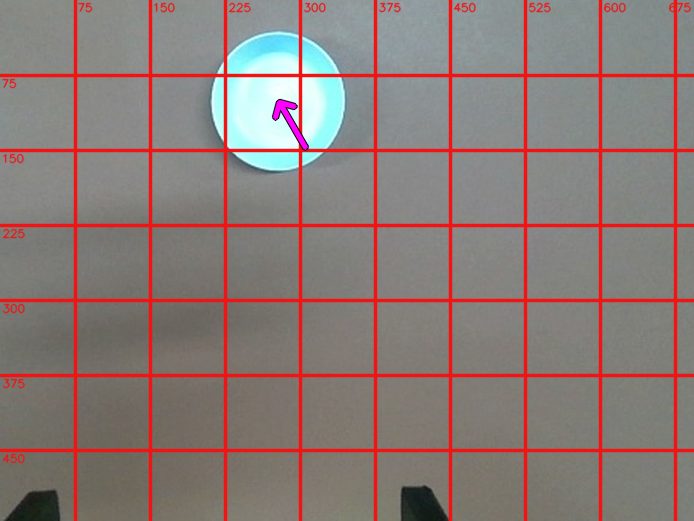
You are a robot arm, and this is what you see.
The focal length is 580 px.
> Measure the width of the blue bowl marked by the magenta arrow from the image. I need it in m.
Best guess: 0.124 metres.
